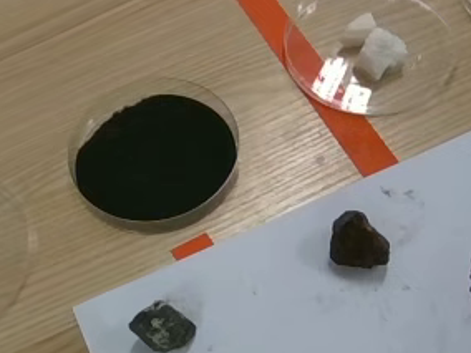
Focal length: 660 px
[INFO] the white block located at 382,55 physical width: 24 millimetres
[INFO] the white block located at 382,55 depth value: 337 millimetres
